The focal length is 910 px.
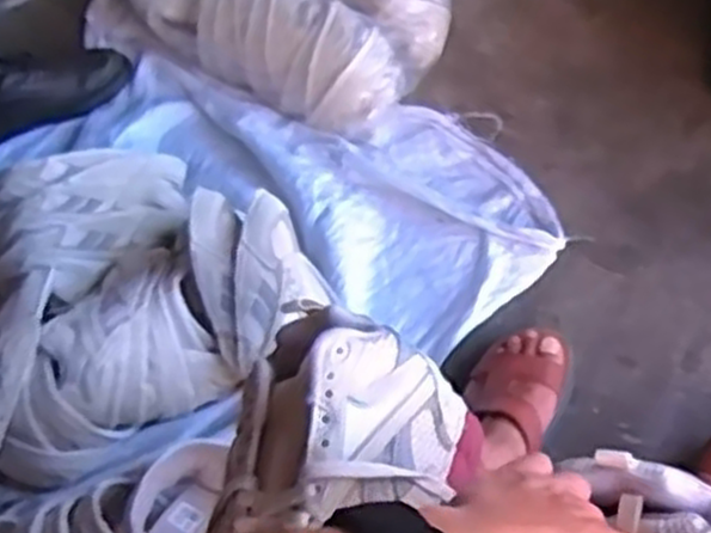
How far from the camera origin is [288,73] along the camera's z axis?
112.0cm

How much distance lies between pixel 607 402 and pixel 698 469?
122 millimetres

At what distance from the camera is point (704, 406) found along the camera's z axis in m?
0.94

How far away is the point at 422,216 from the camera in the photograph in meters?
1.12

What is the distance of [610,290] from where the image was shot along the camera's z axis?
1.03m

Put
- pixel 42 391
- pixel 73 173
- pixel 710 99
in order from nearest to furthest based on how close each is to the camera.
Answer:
pixel 42 391 → pixel 73 173 → pixel 710 99

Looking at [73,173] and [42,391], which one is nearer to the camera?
[42,391]

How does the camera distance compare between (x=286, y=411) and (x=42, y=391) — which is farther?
(x=42, y=391)

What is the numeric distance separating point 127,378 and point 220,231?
0.17m

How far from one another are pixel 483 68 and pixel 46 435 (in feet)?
2.33

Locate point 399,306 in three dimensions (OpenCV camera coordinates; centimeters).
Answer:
(5.2, 4.6, 104.2)

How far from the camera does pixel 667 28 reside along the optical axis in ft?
4.03

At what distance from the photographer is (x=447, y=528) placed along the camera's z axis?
0.30 metres

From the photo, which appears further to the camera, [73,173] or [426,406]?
[73,173]

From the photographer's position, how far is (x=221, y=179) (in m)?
1.13

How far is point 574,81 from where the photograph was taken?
1.20 metres

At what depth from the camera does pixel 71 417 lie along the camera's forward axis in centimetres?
88.7

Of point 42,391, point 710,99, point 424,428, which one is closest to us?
point 424,428

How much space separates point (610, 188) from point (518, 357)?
0.876 ft

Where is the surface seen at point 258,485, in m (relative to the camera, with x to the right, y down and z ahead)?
(-0.048, 0.111, 0.470)

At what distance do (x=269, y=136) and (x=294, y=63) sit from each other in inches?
3.78

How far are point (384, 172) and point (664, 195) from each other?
340 millimetres

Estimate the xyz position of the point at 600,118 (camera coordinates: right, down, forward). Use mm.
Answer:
(312, -188, 1135)
